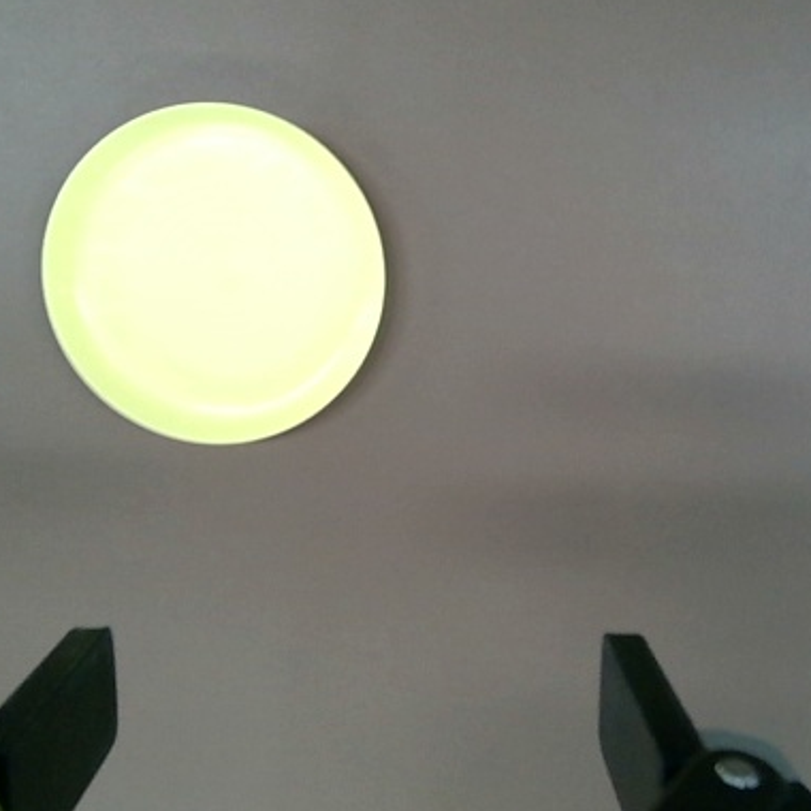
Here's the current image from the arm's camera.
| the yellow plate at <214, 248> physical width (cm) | 18.4 |
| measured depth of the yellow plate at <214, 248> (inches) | 18.0 |
